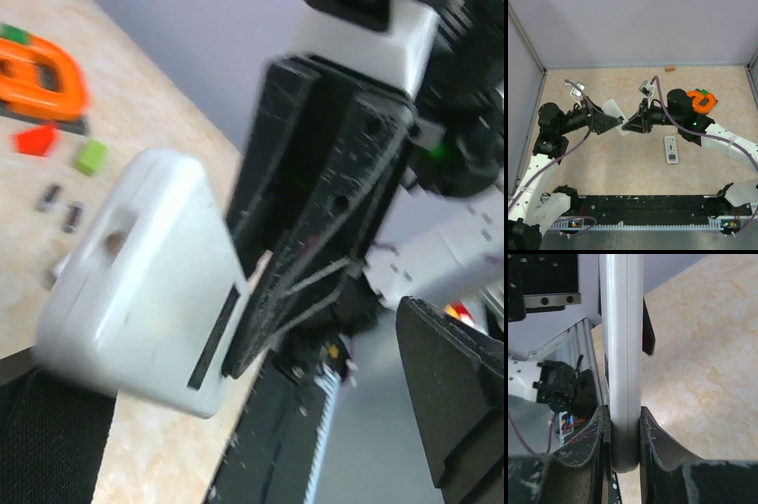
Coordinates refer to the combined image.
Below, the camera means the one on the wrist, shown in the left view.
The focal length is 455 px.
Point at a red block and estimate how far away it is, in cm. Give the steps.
Location: (36, 139)
Opposite edges: (14, 146), (57, 138)
Apparent span = √((57 − 14)² + (146 − 138)²) = 44 px
True span ≈ 5.1 cm
Distance from the camera = focal length × true span / apparent span = 455 × 5.1 / 44 = 52.7 cm
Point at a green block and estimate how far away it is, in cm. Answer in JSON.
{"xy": [91, 157], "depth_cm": 55.8}
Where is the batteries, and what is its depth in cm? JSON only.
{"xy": [71, 217], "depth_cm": 50.2}
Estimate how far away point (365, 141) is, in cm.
17.4
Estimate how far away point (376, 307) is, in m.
0.573
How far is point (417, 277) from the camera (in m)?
0.550
